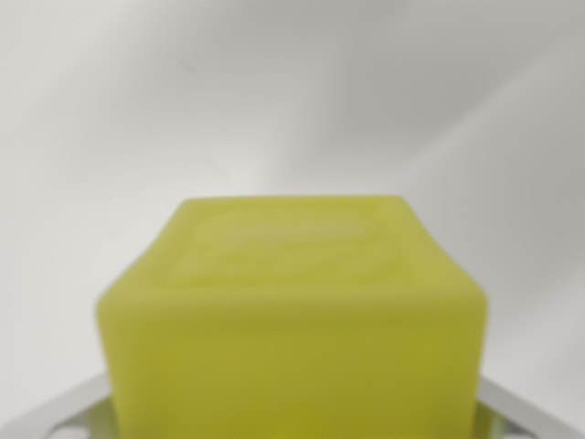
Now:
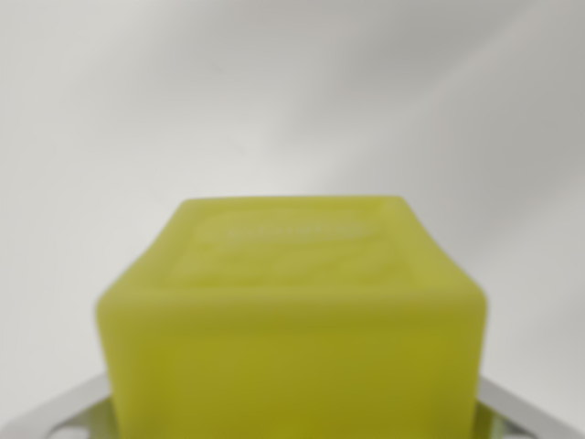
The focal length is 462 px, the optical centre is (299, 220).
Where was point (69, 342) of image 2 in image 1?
[12, 409]
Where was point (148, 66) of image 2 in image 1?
[97, 64]
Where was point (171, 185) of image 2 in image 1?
[131, 218]
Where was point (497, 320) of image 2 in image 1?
[547, 384]
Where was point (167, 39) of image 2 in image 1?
[121, 29]
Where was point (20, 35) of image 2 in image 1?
out of view
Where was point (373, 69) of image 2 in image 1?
[394, 69]
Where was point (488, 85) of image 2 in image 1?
[545, 89]
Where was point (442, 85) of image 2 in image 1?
[485, 89]
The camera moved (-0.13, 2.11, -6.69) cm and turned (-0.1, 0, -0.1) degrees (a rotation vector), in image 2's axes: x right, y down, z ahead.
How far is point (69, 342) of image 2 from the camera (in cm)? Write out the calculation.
Match in image 1: (12, 409)
Lens distortion: small
With the camera's turn undone = (12, 409) rotated by (0.1, 0, 0.1) degrees = (12, 408)
Shift in y = 408 - 342 = 66 px
Pixels from centre = 408 - 220 = 188 px
Depth = (focal length * move down - pixels from centre * move ahead) / shift = (462 * 2.11 - 188 * (-6.69)) / 66 = (974.82 - (-1257.72)) / 66 = 2232.54 / 66 = 33.8 cm
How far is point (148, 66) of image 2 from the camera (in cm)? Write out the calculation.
Match in image 1: (97, 64)
Lens distortion: small
With the camera's turn undone = (97, 64) rotated by (0.1, 0, 0.1) degrees = (97, 63)
Shift in x = 97 - 148 = -51 px
Pixels from centre = 97 - 299 = -202 px
Depth = (focal length * move right - pixels from centre * move ahead) / shift = (462 * (-0.13) - (-202) * (-6.69)) / (-51) = (-60.06 - 1351.38) / (-51) = -1411.44 / (-51) = 27.7 cm
